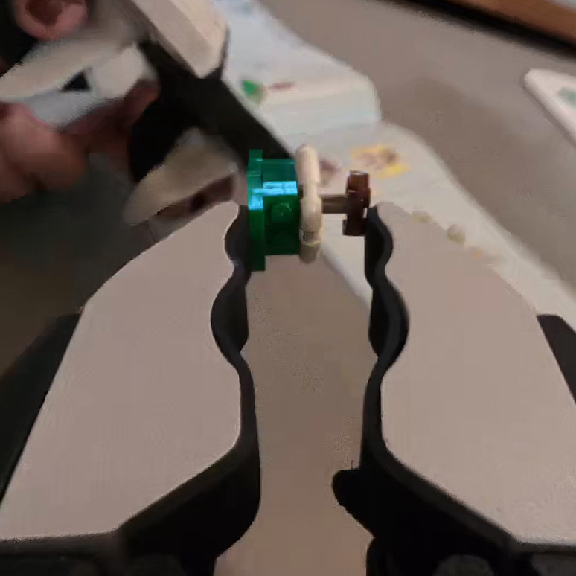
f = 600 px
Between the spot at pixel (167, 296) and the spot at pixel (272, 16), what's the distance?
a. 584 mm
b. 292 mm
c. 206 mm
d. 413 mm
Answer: d
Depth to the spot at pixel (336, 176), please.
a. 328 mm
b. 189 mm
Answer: a
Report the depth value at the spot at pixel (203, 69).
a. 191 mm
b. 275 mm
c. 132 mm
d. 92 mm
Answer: c
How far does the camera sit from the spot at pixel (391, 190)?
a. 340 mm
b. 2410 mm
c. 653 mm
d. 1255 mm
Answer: a
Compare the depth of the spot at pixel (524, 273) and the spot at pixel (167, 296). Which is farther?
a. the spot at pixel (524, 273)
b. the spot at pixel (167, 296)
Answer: a
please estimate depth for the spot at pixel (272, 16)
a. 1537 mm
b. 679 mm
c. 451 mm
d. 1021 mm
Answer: c
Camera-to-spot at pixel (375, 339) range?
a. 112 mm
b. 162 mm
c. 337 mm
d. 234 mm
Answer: a
